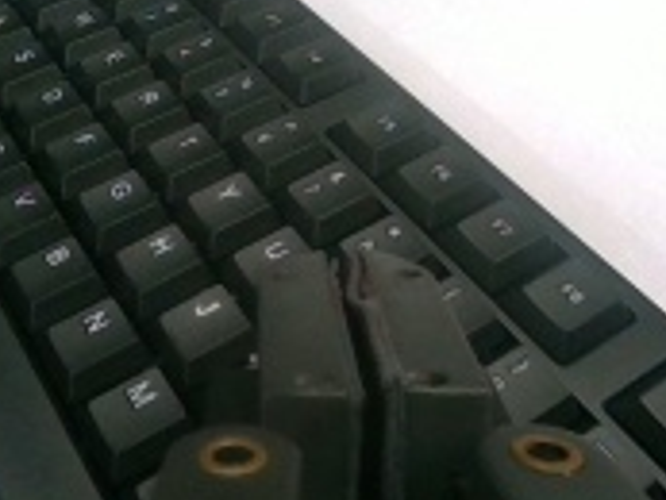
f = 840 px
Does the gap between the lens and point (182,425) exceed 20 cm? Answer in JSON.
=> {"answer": false}
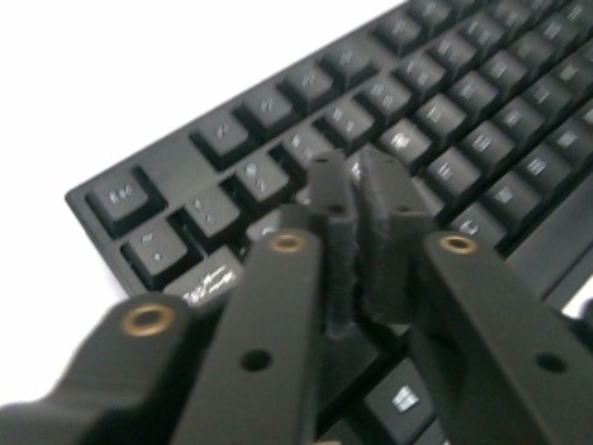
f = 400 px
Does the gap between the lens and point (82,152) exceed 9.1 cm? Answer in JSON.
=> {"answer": true}
